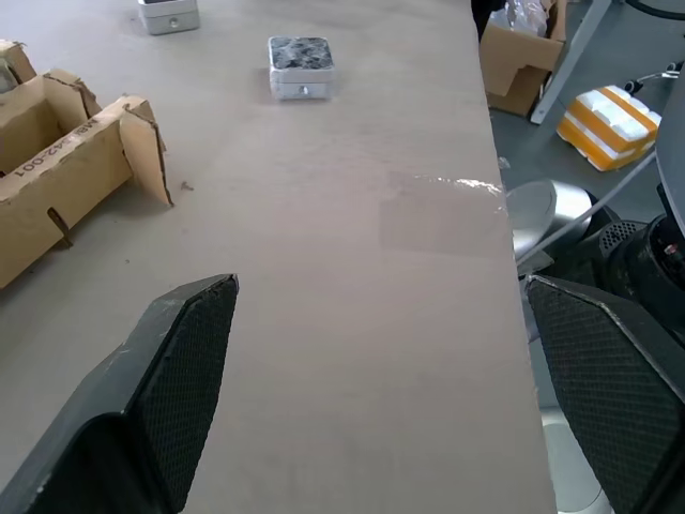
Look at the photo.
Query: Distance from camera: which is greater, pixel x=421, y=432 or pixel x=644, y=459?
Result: Pixel x=421, y=432
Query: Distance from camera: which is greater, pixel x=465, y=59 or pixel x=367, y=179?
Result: Pixel x=465, y=59
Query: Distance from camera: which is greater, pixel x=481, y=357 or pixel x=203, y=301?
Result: Pixel x=481, y=357
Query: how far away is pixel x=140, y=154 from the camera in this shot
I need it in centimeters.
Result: Approximately 19.6 centimetres
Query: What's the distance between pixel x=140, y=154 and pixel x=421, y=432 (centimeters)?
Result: Approximately 17.2 centimetres
